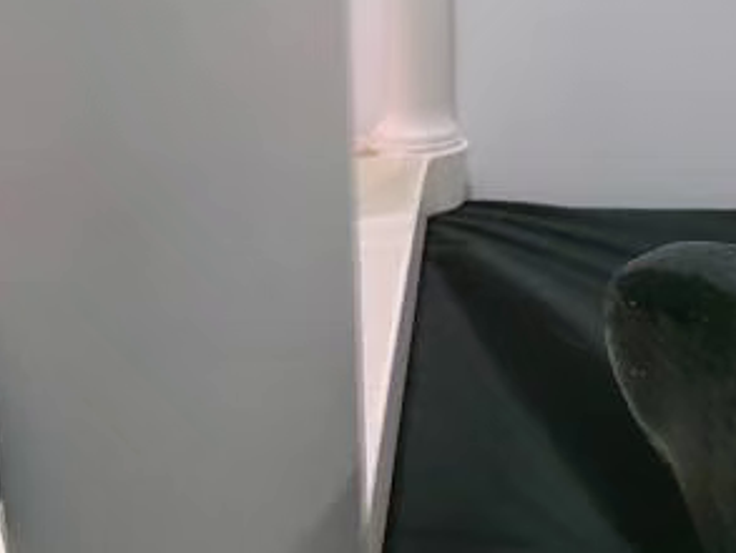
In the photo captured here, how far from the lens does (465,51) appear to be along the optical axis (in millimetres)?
546

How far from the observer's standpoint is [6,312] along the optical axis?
0.079 m

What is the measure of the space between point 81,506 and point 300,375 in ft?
0.071

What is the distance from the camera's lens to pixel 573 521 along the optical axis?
330 mm

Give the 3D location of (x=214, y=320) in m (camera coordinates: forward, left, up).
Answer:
(0.079, 0.012, -0.003)

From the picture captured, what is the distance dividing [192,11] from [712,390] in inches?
1.99

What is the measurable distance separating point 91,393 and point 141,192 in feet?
0.056

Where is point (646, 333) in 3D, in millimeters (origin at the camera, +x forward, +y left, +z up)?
(98, -25, -5)

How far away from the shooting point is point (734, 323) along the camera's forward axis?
84mm

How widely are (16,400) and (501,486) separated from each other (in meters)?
0.283

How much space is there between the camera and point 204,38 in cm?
7.3

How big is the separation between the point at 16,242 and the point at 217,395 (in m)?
0.020

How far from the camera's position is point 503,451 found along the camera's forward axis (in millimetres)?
375

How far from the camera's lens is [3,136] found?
74 mm

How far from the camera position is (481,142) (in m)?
0.555

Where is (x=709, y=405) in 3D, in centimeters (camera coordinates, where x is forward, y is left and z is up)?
(8.6, -2.7, -1.0)

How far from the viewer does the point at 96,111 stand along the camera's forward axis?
73mm
